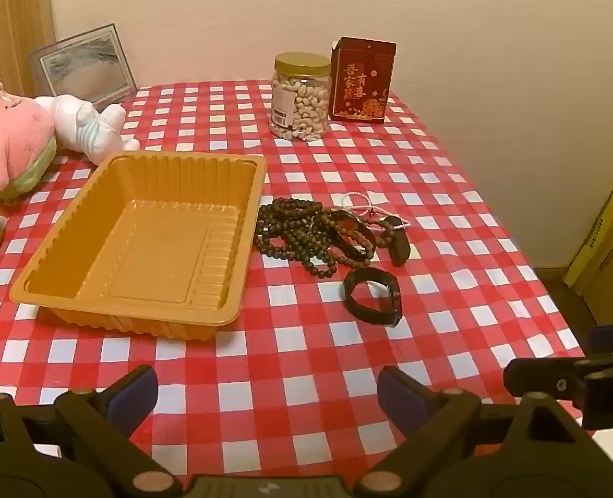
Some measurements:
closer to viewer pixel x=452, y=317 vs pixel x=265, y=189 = pixel x=452, y=317
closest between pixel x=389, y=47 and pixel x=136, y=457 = pixel x=136, y=457
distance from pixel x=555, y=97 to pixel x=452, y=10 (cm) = 47.0
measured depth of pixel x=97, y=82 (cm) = 66.1
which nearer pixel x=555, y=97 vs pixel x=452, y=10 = pixel x=452, y=10
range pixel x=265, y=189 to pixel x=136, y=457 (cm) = 48.4
